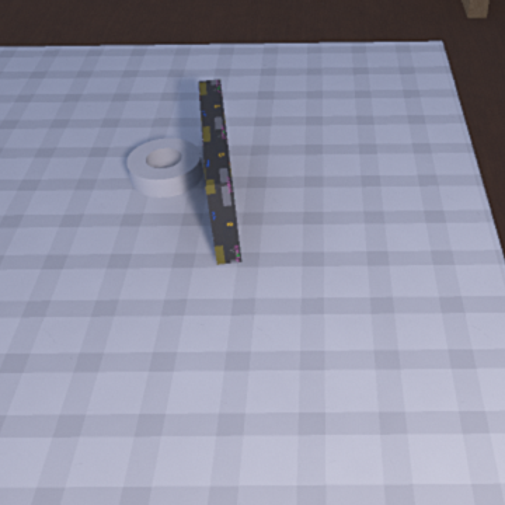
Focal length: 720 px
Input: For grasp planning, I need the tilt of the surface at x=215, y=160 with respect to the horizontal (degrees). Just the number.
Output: 0
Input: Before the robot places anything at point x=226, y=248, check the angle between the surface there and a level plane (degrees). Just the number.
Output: 90
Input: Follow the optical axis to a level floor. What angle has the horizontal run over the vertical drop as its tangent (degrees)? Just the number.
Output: 48
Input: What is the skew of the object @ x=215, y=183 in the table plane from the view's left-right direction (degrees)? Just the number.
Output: 85
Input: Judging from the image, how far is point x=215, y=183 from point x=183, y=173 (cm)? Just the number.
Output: 11.9
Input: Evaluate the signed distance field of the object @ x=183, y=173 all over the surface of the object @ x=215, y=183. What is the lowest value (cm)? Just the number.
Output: 0.6
